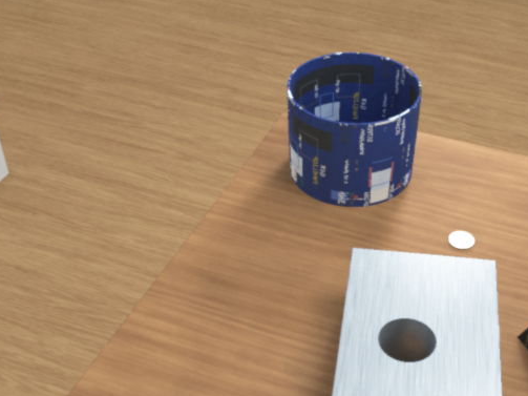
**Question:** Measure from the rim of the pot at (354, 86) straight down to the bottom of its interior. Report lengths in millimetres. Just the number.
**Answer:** 90

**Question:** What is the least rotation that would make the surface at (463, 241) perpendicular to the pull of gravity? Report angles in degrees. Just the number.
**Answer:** 0

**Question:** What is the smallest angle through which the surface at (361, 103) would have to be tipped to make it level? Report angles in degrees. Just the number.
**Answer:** 89

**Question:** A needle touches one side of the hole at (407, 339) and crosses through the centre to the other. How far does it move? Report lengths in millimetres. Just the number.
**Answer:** 42

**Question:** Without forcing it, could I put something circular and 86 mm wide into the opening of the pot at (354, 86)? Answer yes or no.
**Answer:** Yes

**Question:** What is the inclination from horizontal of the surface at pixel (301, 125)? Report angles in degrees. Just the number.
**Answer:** 89

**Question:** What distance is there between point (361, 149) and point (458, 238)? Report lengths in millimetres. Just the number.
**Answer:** 120

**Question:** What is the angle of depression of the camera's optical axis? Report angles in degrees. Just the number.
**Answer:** 39

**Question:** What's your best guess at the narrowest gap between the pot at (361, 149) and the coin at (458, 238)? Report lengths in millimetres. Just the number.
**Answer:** 73

